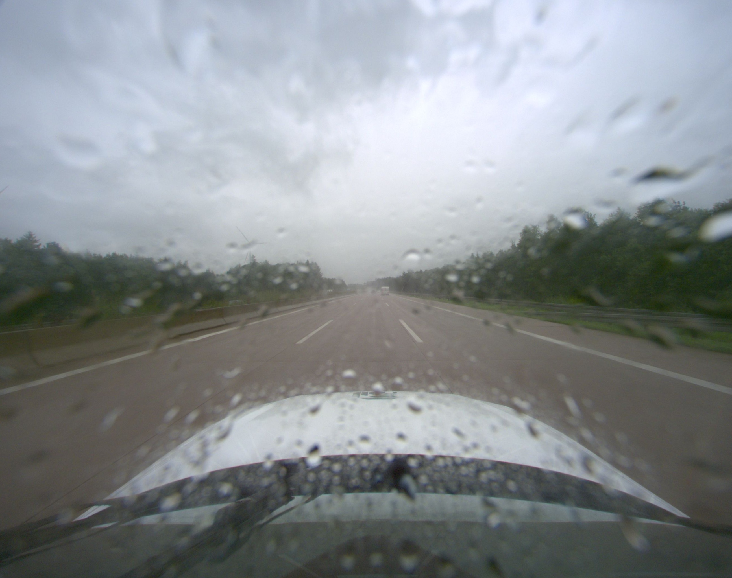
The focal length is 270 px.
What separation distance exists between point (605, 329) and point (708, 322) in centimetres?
262

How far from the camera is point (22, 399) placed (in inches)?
155

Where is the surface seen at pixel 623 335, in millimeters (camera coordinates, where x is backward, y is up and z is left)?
(-8750, -1507, -8051)

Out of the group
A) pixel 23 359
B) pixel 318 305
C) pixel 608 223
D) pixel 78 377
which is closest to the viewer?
pixel 78 377

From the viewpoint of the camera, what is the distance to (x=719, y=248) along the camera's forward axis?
20273mm

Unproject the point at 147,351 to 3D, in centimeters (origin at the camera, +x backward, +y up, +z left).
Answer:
(-714, -165, 583)

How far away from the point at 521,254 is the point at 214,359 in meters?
56.7

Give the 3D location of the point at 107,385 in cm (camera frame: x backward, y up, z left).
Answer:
(-441, -156, 424)

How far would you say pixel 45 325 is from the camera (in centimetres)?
620

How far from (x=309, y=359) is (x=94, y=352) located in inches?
213

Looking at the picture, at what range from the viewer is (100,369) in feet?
18.1

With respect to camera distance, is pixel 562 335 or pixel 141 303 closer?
pixel 562 335

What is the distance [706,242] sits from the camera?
73.8 ft

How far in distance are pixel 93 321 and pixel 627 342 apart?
14426 millimetres

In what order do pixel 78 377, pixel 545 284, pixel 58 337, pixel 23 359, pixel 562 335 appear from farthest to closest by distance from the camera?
pixel 545 284
pixel 562 335
pixel 58 337
pixel 23 359
pixel 78 377

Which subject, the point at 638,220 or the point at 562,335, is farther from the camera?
the point at 638,220

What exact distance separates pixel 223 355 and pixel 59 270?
66.5 meters

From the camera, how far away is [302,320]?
13.9m

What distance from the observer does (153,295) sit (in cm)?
885

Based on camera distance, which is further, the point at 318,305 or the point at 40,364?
the point at 318,305

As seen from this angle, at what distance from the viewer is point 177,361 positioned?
6.02 meters

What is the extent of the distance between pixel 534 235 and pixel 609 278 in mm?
23042

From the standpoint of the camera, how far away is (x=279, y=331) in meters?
10.1
